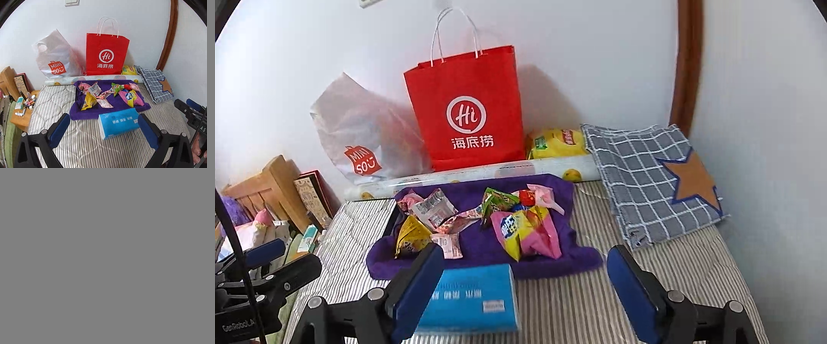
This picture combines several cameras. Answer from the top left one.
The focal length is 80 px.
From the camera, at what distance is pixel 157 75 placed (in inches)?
23.08

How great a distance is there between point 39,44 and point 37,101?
292mm

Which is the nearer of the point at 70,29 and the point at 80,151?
the point at 80,151

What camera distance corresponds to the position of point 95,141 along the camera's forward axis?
0.252 meters

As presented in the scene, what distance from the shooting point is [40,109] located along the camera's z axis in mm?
312

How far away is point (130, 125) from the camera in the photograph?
25.9 centimetres

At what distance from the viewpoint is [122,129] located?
0.245 meters

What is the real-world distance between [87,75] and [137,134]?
0.435 m

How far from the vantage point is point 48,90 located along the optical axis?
1.356 feet

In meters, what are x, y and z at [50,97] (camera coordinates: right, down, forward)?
(-0.285, 0.067, 0.380)

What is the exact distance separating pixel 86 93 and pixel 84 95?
0.017 m

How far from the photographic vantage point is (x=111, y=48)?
1.399 feet

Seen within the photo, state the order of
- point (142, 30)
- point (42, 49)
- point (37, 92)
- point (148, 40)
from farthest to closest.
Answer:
point (37, 92), point (148, 40), point (142, 30), point (42, 49)

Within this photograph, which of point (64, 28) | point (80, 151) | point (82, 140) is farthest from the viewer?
point (64, 28)

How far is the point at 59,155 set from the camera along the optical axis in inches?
7.08

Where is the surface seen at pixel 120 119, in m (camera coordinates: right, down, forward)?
(0.061, 0.124, 0.274)

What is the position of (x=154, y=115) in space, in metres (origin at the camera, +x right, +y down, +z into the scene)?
(0.273, 0.163, 0.358)

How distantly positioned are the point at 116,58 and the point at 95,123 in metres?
0.366

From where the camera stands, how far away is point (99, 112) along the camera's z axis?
30.9 cm

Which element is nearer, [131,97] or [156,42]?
[131,97]

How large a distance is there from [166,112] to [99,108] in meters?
0.404

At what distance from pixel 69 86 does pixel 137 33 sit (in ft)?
1.930

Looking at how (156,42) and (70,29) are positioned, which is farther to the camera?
(156,42)
